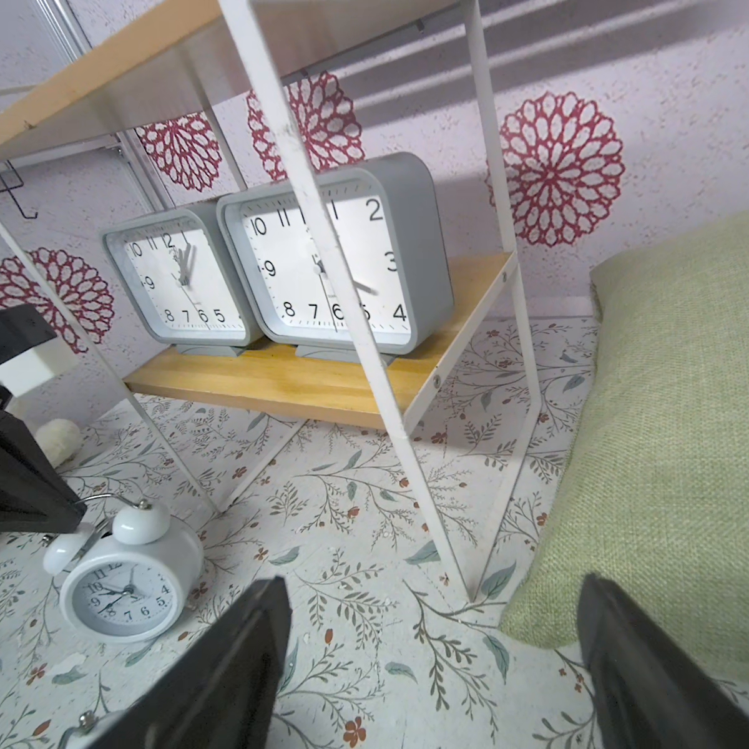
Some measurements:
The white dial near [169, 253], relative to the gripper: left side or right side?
left
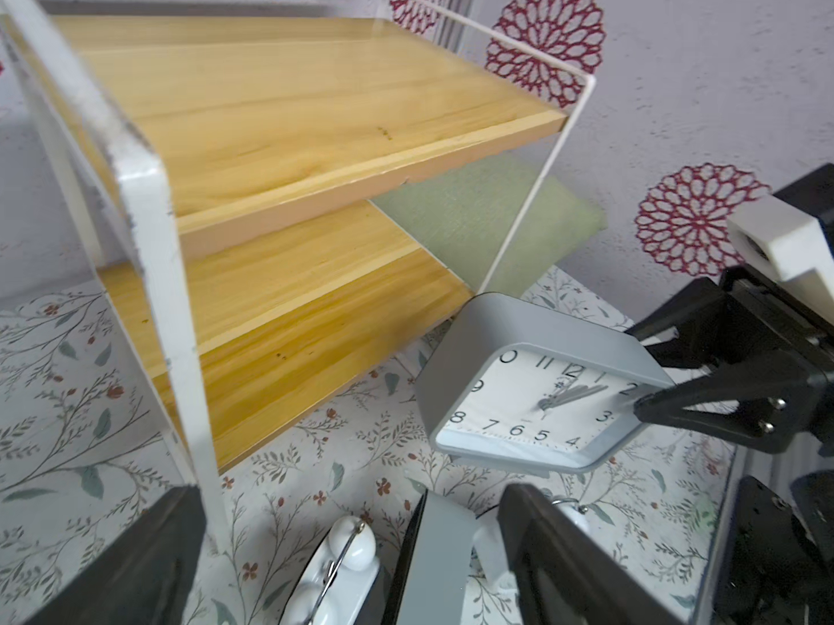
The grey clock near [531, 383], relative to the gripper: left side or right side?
right
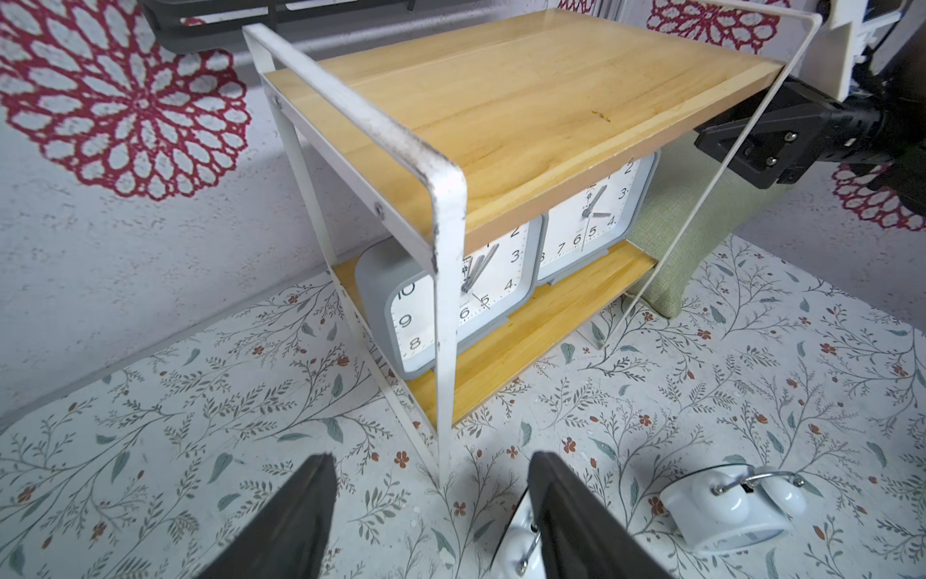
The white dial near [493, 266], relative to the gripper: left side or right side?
right
